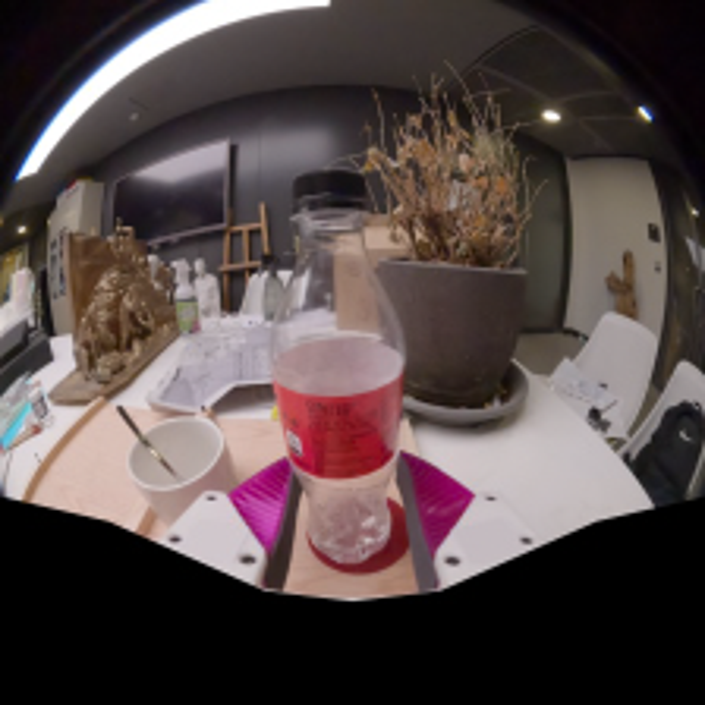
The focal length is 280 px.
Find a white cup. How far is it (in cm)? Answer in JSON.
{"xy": [193, 445], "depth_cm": 20.9}
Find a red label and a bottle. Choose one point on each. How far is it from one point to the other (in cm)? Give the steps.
Red label: pixel (354, 435), depth: about 10.2 cm
Bottle: pixel (338, 357), depth: about 9.3 cm
Gap in the image plane: about 3.1 cm
Depth gap = 10.2 - 9.3 = 0.9 cm
Straight-line distance = sqrt(gap in the image plane^2 + depth gap^2) = sqrt(3.1^2 + 0.9^2) = 3.2 cm
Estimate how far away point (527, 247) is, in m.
2.529
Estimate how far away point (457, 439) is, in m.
0.313
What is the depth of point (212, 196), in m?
1.848
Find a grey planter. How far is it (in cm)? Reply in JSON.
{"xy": [461, 325], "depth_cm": 30.1}
